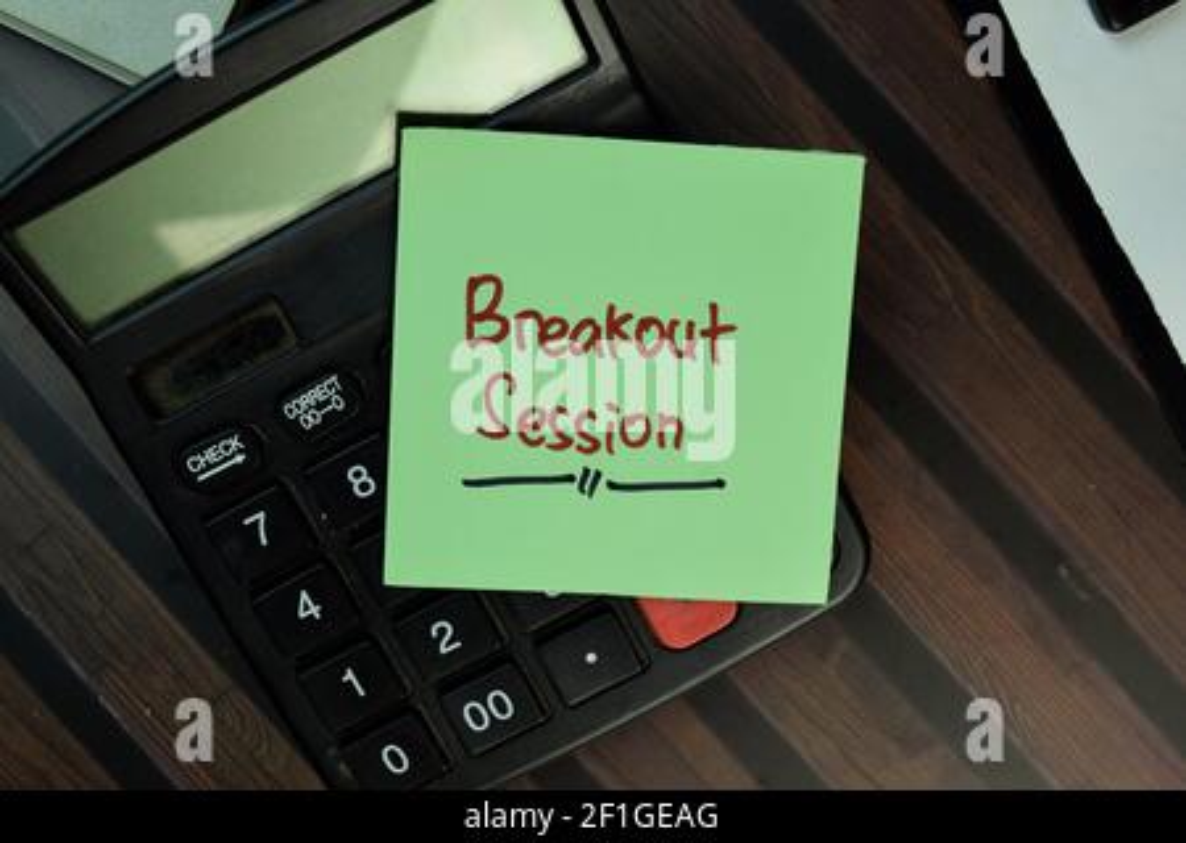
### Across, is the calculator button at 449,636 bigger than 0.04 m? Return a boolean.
False

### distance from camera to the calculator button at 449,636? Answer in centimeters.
The depth is 36.1 cm.

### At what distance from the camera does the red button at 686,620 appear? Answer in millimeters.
I'd say 366 mm.

